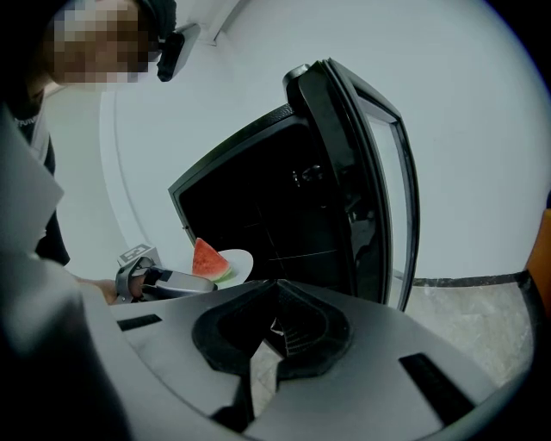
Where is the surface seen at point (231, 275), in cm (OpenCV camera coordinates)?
(-6.6, 8.4, 17.7)

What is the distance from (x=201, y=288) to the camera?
0.453 ft

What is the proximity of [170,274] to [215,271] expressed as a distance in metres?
0.061

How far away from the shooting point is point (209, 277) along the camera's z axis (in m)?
0.164

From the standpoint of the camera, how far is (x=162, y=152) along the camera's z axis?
50.3cm

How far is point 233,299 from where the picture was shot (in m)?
0.067

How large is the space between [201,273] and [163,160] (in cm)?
68.5

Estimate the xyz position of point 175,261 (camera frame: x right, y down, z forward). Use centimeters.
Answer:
(-51.3, 22.2, 54.5)

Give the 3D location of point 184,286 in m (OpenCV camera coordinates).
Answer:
(-0.112, 0.084, 0.129)

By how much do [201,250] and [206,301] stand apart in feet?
0.451

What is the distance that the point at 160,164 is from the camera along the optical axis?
510 mm

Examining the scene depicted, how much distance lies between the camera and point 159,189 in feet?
1.690

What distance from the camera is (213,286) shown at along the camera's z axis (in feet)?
0.484

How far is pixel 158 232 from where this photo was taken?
50.7 centimetres

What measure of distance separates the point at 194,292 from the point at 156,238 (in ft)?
1.994

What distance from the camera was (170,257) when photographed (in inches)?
20.91
